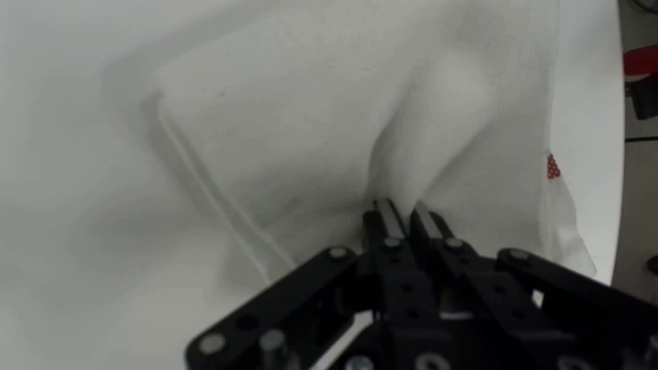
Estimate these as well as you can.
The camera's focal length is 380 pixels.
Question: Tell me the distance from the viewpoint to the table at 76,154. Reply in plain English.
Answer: I'd say 147 millimetres.

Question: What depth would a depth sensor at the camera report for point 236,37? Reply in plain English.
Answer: Depth: 144 millimetres.

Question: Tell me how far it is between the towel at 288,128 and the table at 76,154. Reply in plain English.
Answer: 82 millimetres or so.

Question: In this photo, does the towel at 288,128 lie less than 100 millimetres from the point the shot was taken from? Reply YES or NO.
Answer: NO

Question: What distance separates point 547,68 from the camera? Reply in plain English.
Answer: Its depth is about 165 millimetres.

